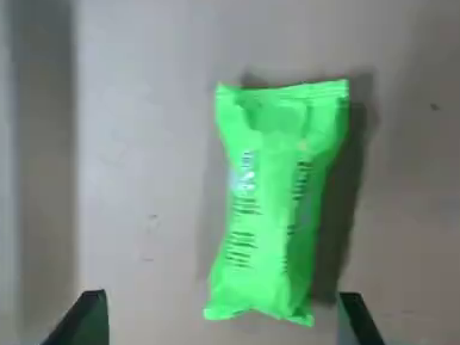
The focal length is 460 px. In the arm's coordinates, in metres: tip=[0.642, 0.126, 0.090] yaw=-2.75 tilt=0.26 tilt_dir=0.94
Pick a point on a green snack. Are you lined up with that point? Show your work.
Green snack: at (281, 135)
Where the gripper would land: (257, 236)
Offset right in the picture ≈ 0.010 m
Offset up in the picture ≈ 0.045 m
Picture right, in the arm's axes = (cos(yaw), sin(yaw)) = (cos(-2.75), sin(-2.75)) = (-0.924, -0.382)
Picture up, in the arm's axes = (-sin(yaw), cos(yaw)) = (0.382, -0.924)
Move = offset right × picture right + offset up × picture up = 0.010 × (-0.924, -0.382) + 0.045 × (0.382, -0.924) = (0.008, -0.045) m
New position = tip + move = (0.642, 0.126) + (0.008, -0.045) = (0.650, 0.081) m
Length of the move = √(0.008² + (-0.045)²) = 0.046 m
Lined up (within 0.02 m)? 0.046 ≥ 0.02, so no
